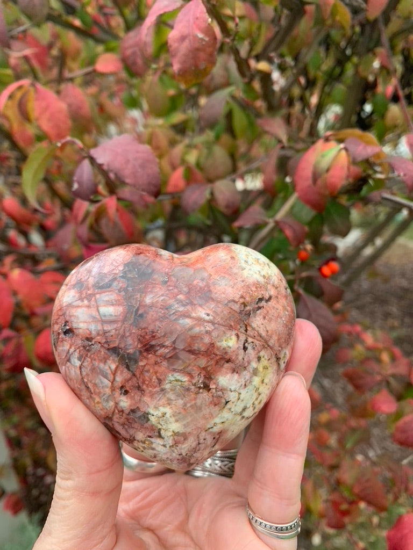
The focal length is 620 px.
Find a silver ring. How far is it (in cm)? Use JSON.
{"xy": [275, 527], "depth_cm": 24.0}
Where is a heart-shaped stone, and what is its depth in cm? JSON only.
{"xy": [174, 344], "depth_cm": 21.6}
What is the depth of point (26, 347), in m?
0.339
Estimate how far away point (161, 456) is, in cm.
22.6
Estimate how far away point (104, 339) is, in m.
0.218
